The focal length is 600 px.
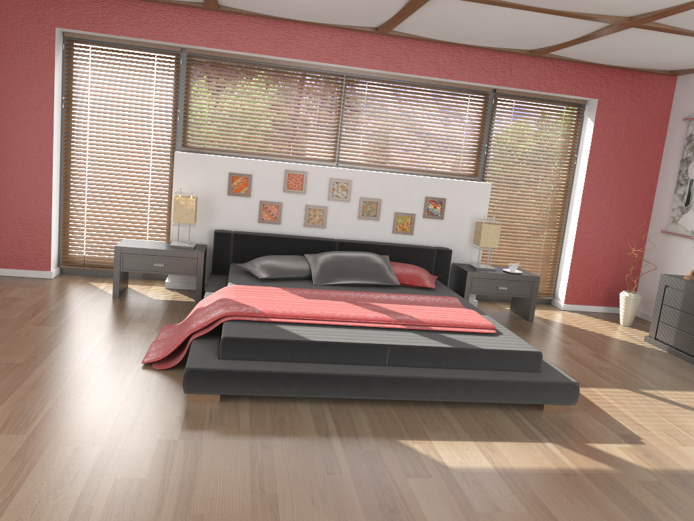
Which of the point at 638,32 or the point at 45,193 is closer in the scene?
the point at 638,32

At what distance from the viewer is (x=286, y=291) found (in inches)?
166

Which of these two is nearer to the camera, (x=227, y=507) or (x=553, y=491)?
(x=227, y=507)

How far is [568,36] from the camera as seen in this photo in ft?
14.7

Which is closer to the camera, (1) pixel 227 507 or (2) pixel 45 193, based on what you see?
(1) pixel 227 507

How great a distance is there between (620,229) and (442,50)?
2.56m

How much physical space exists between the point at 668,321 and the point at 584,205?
1.48 meters

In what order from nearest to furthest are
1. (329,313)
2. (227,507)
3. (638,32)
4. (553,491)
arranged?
(227,507) < (553,491) < (329,313) < (638,32)

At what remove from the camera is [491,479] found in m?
2.61

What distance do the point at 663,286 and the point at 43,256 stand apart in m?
5.32

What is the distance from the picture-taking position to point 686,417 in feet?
11.7

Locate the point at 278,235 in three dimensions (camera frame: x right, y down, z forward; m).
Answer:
(-0.60, -0.22, 5.27)

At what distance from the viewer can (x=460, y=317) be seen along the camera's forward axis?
3898 millimetres

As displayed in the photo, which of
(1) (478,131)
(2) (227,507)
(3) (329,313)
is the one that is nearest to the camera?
(2) (227,507)

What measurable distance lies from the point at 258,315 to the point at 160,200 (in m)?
2.44

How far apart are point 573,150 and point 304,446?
14.9 ft

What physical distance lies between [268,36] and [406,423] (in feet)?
11.9

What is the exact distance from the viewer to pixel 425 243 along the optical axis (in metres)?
5.67

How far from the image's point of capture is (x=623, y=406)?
12.0 feet

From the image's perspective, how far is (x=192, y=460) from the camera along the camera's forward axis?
8.22 ft

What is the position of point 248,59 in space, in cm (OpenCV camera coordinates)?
(-88, -179, 535)

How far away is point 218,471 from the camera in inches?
96.2

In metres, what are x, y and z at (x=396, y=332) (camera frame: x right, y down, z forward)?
(0.30, 0.43, 3.59)
